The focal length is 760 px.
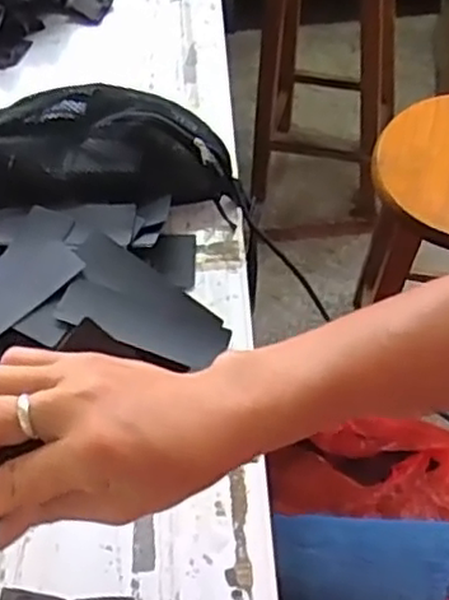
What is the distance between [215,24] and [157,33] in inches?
2.97

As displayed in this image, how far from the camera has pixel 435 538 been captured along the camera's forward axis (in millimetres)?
622

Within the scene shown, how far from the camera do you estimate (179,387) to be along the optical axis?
37.1 centimetres

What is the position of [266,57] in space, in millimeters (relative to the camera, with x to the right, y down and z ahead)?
(98, -566, 1761)

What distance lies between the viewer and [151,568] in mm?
563

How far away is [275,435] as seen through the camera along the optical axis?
385 mm

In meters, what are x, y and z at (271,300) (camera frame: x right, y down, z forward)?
(0.101, -0.001, 1.635)

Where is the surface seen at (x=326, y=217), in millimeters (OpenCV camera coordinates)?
(240, -196, 1788)

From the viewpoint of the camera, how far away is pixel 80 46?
92.7cm

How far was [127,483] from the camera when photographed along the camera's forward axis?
334 mm

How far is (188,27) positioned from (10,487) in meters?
0.728

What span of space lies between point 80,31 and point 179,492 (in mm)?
739

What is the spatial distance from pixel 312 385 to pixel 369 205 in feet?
4.630

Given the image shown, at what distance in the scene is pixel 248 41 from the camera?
6.941ft

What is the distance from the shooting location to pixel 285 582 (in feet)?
1.961

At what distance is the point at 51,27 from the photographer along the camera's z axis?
940mm

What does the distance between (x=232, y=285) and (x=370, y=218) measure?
45.11 inches
